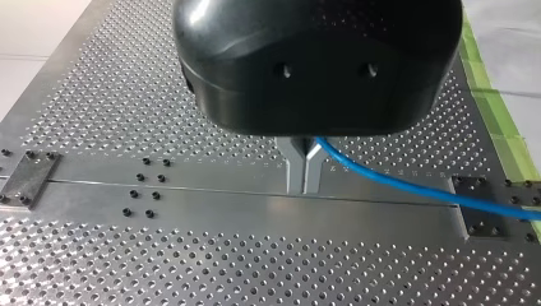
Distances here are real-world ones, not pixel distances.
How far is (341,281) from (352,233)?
0.07m

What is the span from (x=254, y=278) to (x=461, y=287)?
0.24m

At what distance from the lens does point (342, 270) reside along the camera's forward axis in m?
0.47

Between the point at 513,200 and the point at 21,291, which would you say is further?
the point at 513,200

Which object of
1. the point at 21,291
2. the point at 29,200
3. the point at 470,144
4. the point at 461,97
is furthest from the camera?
the point at 461,97

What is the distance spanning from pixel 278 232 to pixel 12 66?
0.61m

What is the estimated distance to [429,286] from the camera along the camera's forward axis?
18.08 inches

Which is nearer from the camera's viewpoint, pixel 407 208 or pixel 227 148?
pixel 407 208

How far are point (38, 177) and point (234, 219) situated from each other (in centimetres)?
28.6

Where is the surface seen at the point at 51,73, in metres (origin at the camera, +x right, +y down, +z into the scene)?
(-0.407, -0.168, 0.709)

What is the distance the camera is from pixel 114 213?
0.52 metres

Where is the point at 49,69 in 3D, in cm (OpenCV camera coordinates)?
(-41.5, -17.6, 71.6)

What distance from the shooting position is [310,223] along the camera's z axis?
51.3cm

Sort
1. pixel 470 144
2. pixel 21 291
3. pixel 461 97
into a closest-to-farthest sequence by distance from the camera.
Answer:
1. pixel 21 291
2. pixel 470 144
3. pixel 461 97

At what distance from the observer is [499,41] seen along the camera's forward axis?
2.691 ft

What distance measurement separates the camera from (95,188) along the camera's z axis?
1.781 feet

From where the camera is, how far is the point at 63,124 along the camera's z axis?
24.56 inches

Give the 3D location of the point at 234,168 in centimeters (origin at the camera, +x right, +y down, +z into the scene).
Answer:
(-6.0, 0.6, 57.1)

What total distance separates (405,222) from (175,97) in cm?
42.6

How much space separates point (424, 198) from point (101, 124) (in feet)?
1.66

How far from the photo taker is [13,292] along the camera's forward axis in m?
0.44

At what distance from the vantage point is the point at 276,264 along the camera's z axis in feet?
1.55

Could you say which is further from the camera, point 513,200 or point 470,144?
point 470,144
